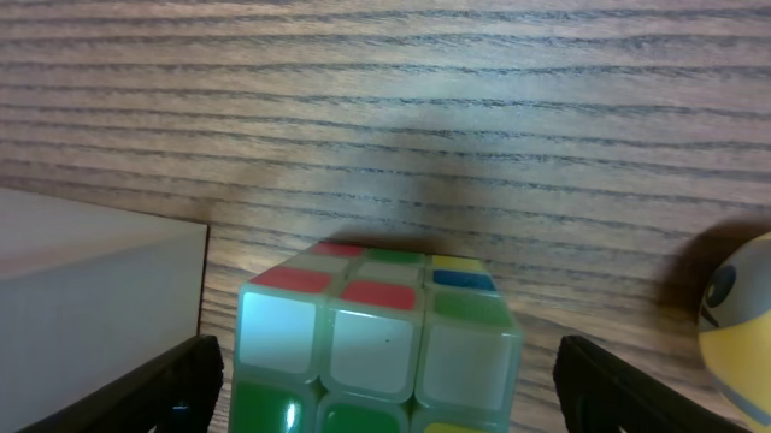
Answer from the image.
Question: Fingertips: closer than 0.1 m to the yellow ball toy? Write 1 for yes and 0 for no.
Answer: 1

